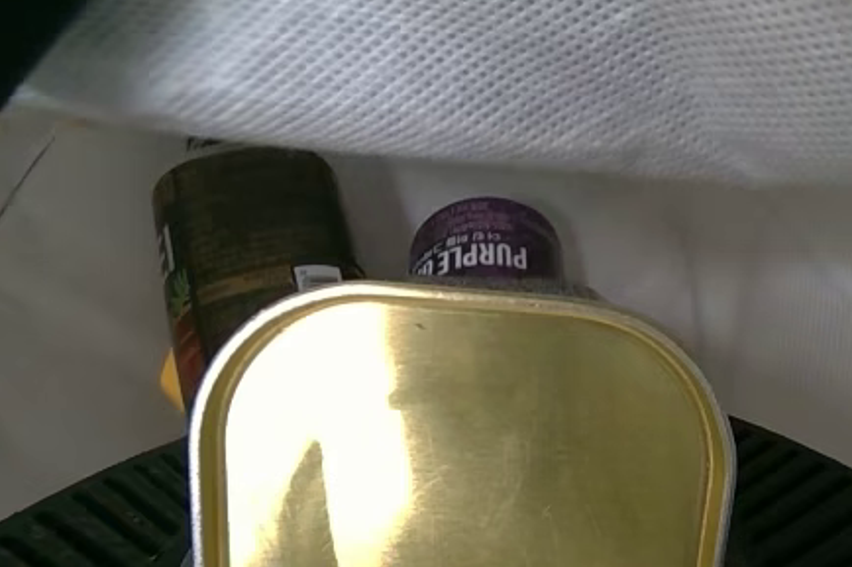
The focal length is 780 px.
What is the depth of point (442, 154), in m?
0.10
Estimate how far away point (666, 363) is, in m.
0.08
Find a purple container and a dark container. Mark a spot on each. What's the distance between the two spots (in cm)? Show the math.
Purple container: pixel (487, 238), depth: about 25.3 cm
Dark container: pixel (252, 230), depth: about 24.4 cm
Difference in the image plane: about 7.4 cm
Depth difference = 25.3 - 24.4 = 0.9 cm
Total distance = sqrt(difference in the image plane^2 + depth difference^2) = sqrt(7.4^2 + 0.9^2) = 7.5 cm
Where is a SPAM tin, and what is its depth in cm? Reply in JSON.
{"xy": [468, 381], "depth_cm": 8.0}
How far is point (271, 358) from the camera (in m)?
0.08
